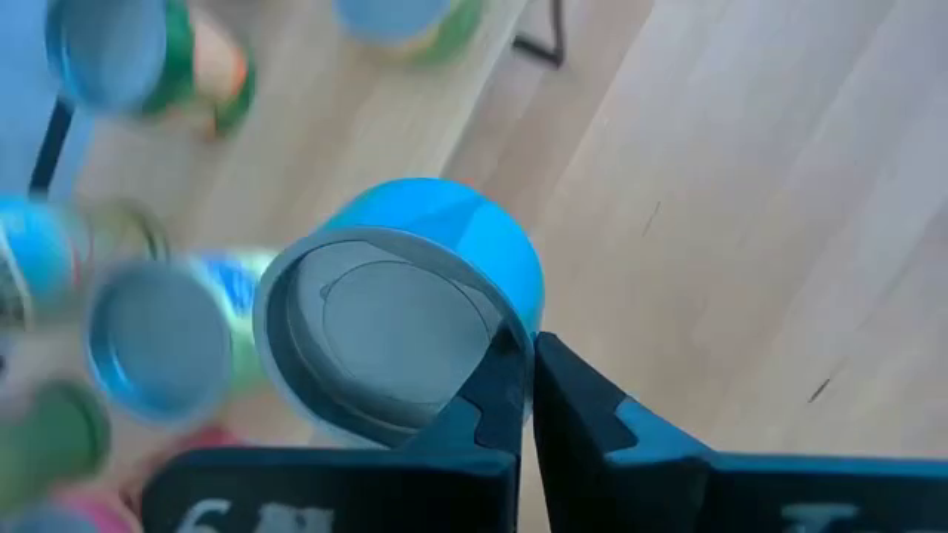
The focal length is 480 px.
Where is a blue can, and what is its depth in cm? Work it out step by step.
Pixel: (390, 295)
Endpoints: (271, 377), (528, 241)
Apparent size = √((528 - 271)² + (377 - 241)²) = 291 px
Actual size ≈ 7.1 cm
Depth = focal length · actual size / apparent size = 480 · 7.1 / 291 = 11.7 cm
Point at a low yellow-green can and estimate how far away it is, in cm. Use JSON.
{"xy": [419, 30], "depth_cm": 20.0}
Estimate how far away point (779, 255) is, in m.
0.342
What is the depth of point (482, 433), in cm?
6.2
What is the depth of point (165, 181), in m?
0.266
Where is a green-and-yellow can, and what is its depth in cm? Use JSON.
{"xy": [150, 61], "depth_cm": 20.3}
